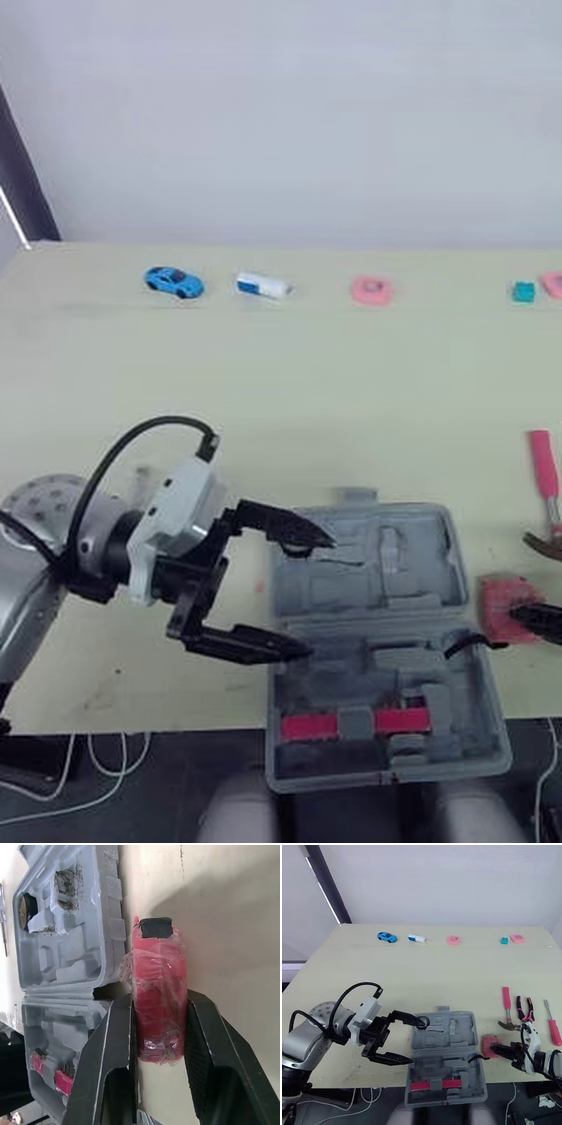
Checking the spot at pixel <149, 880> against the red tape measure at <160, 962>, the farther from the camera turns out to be the spot at pixel <149, 880>.
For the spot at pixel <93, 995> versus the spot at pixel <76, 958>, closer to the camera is the spot at pixel <93, 995>.
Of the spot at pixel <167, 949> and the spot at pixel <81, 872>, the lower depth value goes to the spot at pixel <167, 949>.
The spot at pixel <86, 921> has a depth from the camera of 6 inches.
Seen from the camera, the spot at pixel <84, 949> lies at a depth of 7 inches.
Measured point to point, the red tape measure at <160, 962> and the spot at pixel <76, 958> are 5 inches apart.
